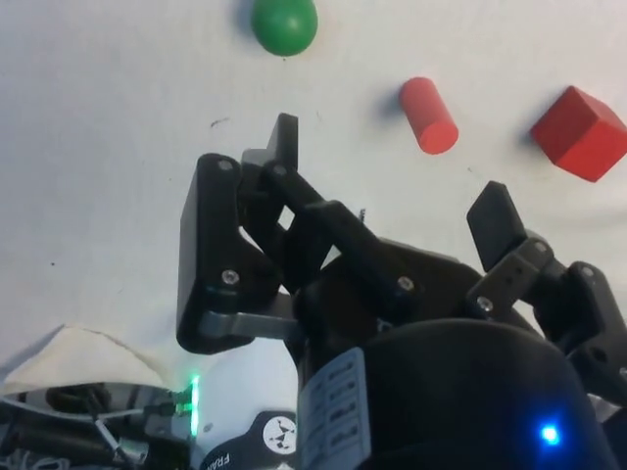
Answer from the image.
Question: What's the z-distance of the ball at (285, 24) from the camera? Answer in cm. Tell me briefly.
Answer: About 37.1 cm.

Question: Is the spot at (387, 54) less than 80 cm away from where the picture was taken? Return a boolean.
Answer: True

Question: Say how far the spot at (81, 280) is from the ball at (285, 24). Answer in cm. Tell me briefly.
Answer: I'd say 32.5 cm.

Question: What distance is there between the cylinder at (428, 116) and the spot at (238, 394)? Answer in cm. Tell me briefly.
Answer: 32.3 cm or so.

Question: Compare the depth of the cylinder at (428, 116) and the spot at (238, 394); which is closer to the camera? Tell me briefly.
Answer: Closer: the cylinder at (428, 116)

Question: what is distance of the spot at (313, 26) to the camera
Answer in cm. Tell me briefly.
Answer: Its depth is about 38.2 cm.

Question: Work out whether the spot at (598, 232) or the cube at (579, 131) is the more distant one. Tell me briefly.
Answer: The spot at (598, 232) is further.

